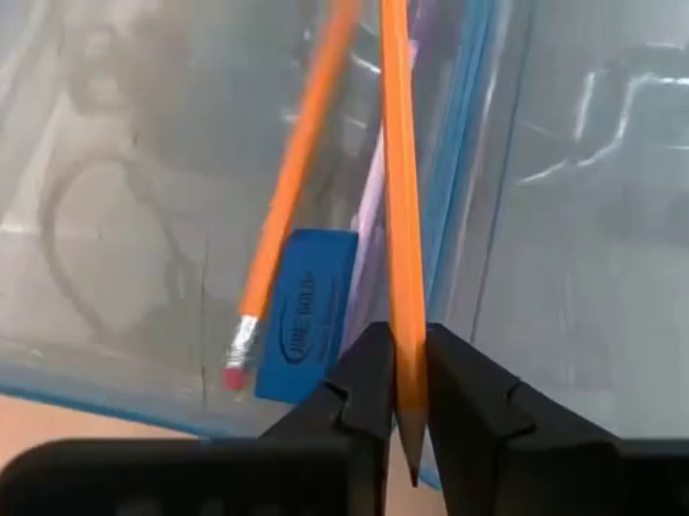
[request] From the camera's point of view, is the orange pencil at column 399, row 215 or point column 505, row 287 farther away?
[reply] Point column 505, row 287 sits farther back.
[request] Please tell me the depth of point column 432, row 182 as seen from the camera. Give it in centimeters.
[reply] I'd say 15.0 centimeters.
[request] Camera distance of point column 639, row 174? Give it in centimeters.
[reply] That's 14.3 centimeters.
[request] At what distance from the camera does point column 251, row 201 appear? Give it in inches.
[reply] It's 6.2 inches away.
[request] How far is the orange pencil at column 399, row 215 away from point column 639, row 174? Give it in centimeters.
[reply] Around 9.1 centimeters, point to point.
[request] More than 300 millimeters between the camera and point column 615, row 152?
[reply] No.
